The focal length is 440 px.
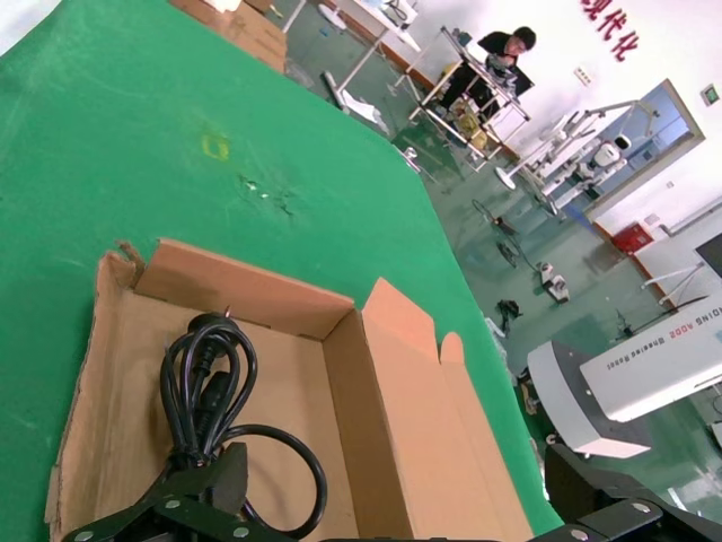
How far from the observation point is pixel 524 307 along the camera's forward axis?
3159 millimetres

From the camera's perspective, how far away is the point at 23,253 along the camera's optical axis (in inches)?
11.21

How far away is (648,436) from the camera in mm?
2318

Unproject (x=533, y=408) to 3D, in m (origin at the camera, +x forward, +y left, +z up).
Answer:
(2.168, -0.835, -0.663)

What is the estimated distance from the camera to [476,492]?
1.326 ft

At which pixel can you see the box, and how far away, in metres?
[243,294], 0.347 metres

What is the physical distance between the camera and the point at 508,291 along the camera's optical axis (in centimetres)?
315.5

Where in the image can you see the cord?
(204, 395)

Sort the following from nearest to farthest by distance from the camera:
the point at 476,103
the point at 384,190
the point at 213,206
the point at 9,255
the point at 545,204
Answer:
1. the point at 9,255
2. the point at 213,206
3. the point at 384,190
4. the point at 476,103
5. the point at 545,204

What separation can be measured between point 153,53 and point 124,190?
254 mm

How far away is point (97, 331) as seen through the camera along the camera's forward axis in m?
0.246

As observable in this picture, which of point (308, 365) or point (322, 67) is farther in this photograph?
point (322, 67)

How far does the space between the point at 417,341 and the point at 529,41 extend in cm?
452.5

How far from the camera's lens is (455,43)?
3.774 meters

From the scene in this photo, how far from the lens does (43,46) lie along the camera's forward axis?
379mm

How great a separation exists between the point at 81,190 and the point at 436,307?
429 mm

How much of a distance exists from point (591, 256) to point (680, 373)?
4041mm

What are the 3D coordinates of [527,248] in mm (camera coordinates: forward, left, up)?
(4105, -1524, 229)

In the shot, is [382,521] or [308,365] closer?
[382,521]
